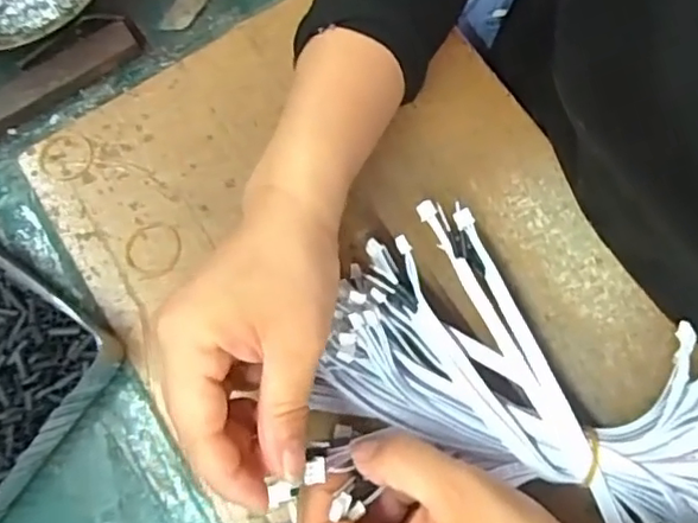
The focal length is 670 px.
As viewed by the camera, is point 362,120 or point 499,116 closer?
point 362,120

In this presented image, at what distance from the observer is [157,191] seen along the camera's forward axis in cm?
38.7

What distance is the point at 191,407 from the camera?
26.7cm

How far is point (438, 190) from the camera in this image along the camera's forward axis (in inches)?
15.02

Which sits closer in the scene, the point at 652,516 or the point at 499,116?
the point at 652,516

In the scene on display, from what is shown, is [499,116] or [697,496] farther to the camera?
[499,116]

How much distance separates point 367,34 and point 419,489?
0.678 ft

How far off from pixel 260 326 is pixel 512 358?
5.22 inches

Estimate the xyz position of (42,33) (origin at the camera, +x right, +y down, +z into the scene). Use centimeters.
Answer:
(-16.7, -12.5, 35.9)

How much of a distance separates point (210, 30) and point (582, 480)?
12.74 inches

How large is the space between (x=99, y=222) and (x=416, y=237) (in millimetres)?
178

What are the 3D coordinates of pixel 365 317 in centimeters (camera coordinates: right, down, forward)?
(0.8, 2.5, 33.0)

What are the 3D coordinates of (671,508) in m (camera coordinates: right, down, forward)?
(0.149, 0.112, 0.324)

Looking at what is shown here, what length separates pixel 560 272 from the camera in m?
0.371

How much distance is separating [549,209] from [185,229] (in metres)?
0.205

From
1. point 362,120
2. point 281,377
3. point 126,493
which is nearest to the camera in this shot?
point 281,377

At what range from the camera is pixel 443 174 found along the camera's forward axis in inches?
15.03

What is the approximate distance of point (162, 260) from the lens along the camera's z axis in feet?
1.242

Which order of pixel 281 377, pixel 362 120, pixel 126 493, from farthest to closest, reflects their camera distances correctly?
pixel 126 493 > pixel 362 120 > pixel 281 377

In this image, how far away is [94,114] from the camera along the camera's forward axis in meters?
0.397

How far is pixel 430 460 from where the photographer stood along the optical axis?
29.7cm

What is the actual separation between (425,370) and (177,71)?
22.8 cm

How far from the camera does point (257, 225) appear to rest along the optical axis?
0.292 m
